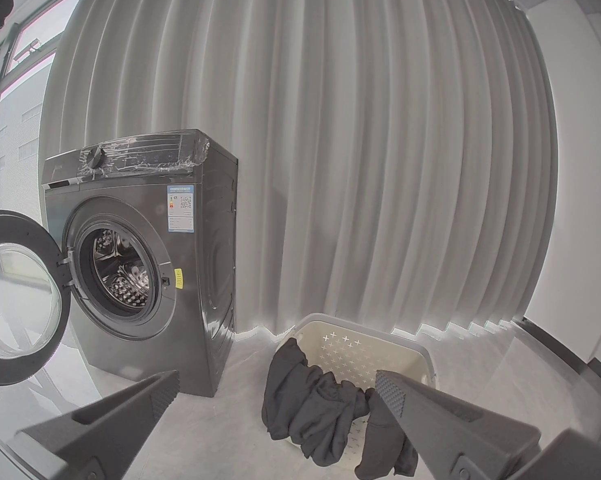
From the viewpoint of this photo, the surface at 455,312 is 1152 mm away.
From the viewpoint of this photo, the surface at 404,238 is 988 mm away.
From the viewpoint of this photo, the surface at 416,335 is 1104 mm away.
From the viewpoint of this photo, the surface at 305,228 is 962 mm away.
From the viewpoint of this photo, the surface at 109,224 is 431 mm away.
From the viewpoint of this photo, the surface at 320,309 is 1010 mm away.
